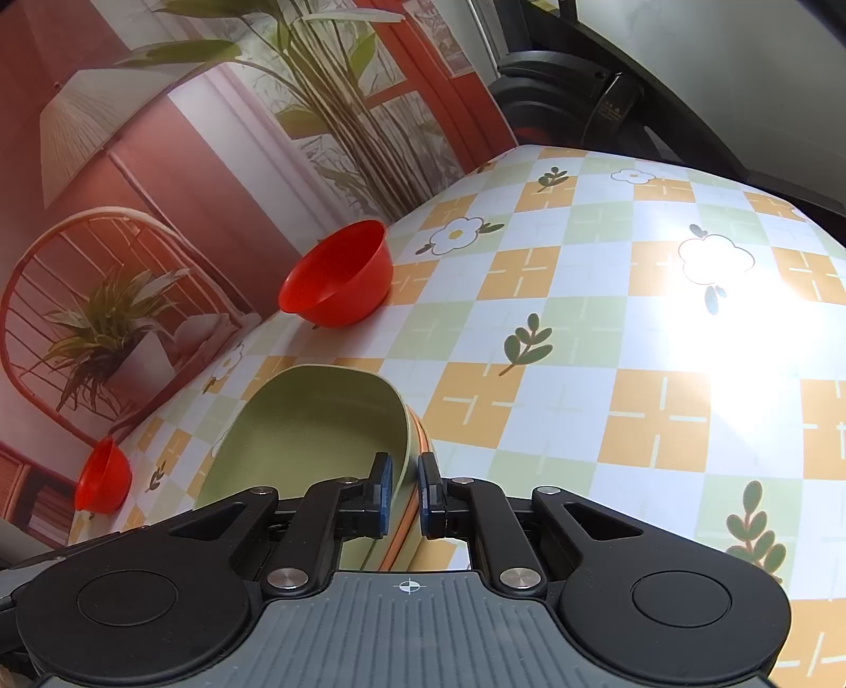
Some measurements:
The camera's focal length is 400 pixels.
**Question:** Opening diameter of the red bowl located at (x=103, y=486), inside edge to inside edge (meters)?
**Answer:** ~0.10 metres

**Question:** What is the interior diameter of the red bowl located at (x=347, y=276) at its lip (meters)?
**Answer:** ~0.11 metres

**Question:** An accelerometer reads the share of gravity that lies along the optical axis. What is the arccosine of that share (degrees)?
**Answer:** ~50 degrees

